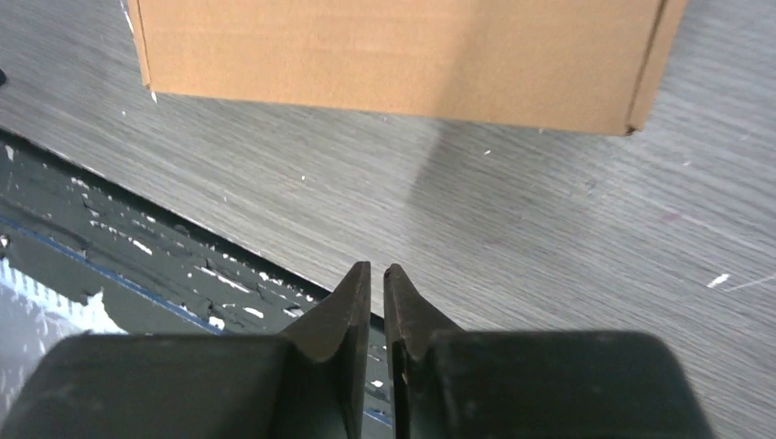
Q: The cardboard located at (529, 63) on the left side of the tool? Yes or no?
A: no
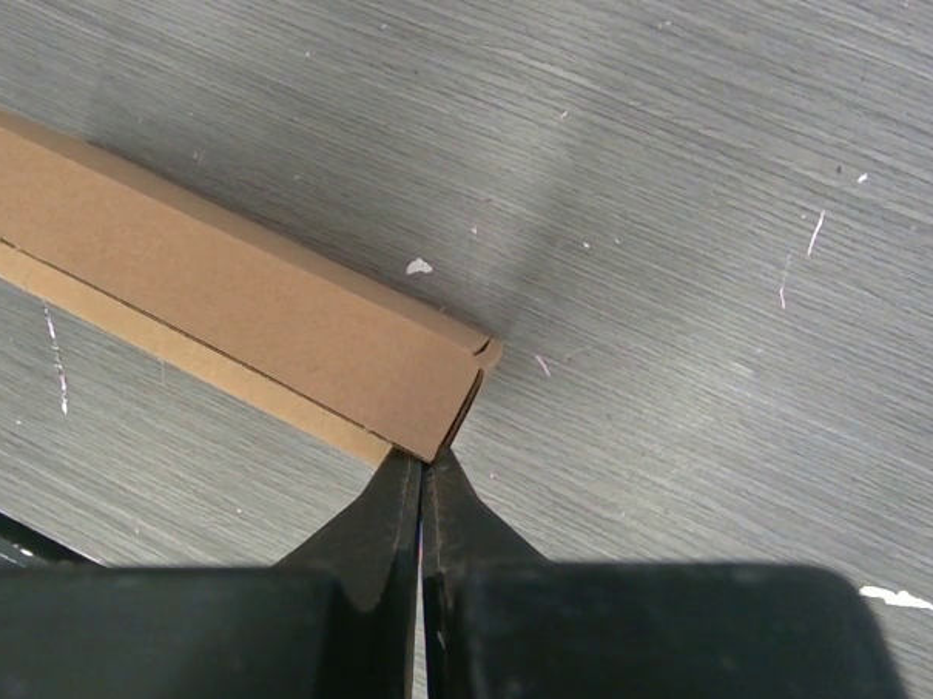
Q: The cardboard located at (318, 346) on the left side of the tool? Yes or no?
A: yes
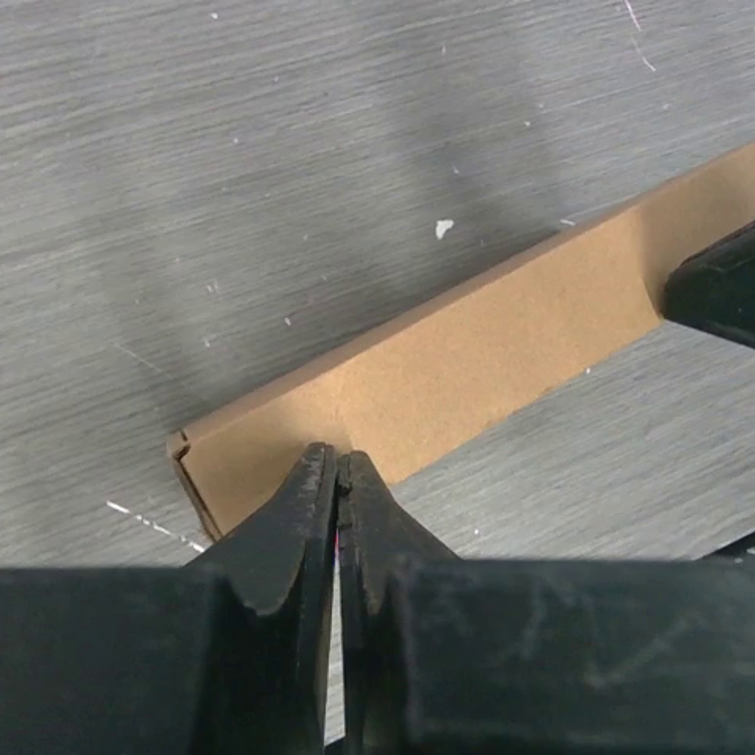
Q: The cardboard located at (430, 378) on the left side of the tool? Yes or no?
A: no
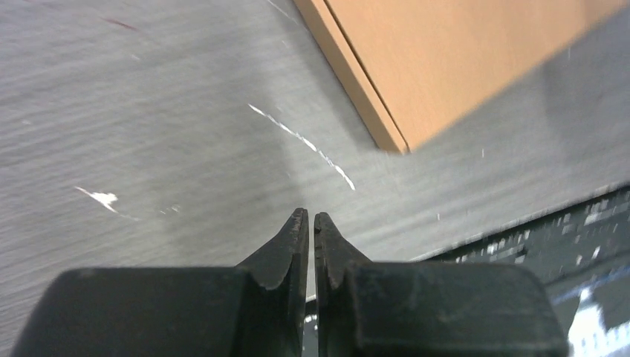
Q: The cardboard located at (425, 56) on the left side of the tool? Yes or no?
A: no
